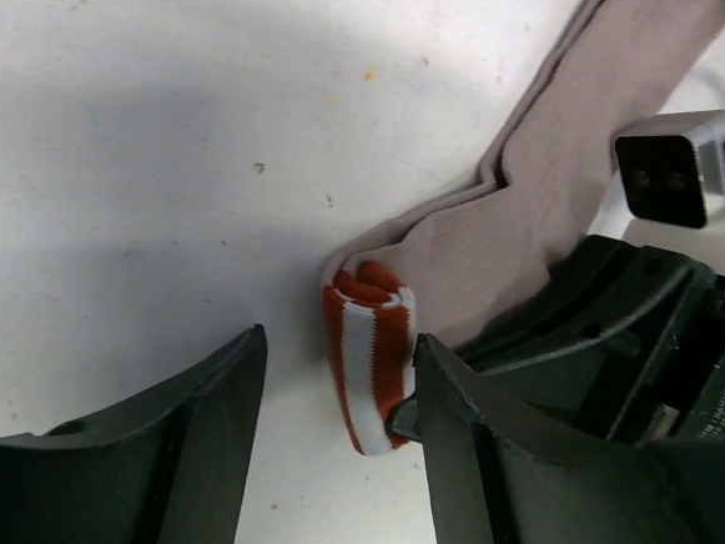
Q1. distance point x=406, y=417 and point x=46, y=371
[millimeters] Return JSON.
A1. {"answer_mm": 110}

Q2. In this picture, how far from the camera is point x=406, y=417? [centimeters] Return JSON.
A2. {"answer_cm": 17.0}

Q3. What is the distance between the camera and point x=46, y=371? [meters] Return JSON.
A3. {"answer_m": 0.119}

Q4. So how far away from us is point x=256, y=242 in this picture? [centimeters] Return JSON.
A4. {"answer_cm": 14.2}

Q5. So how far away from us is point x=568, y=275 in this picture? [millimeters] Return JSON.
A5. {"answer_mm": 208}

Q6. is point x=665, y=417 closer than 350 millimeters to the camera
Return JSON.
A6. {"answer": true}

